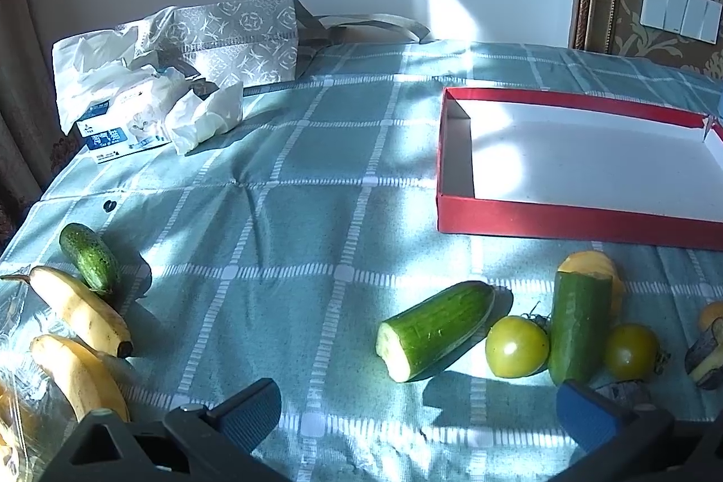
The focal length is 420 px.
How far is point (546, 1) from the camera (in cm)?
63.0
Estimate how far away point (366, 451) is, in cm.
20.1
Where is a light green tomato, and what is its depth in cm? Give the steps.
Location: (517, 346)
Opposite edges: (485, 347), (549, 347)
Apparent span = 549 - 485 = 64 px
True span ≈ 3.5 cm
Depth = focal length * true span / apparent span = 420 * 3.5 / 64 = 23.0 cm
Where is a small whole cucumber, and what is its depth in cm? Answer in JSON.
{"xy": [90, 258], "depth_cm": 26.0}
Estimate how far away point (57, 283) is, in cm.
24.1
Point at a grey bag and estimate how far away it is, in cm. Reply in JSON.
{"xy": [240, 40], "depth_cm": 45.2}
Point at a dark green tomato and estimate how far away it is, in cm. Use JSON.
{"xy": [632, 352], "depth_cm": 20.5}
